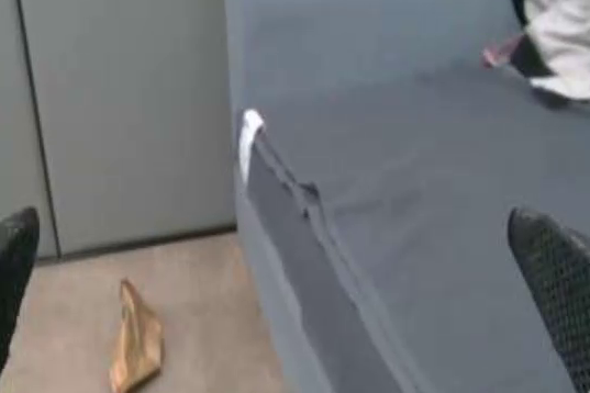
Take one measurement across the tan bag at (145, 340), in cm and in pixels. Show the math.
Real size ≈ 8.3 cm
Edges: (115, 337), (163, 343)
Apparent size = √((163 − 115)² + (343 − 337)²) = 48 px
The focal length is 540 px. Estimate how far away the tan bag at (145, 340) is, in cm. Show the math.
Depth = focal length × real size / apparent size = 540 × 8.3 / 48 = 93.4 cm
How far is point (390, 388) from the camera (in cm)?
38.6
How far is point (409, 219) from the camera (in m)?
0.52
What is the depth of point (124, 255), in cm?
117.7
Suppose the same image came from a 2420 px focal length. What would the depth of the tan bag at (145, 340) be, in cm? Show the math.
Depth = focal length × real size / apparent size = 2420 × 8.3 / 48 = 418.5 cm
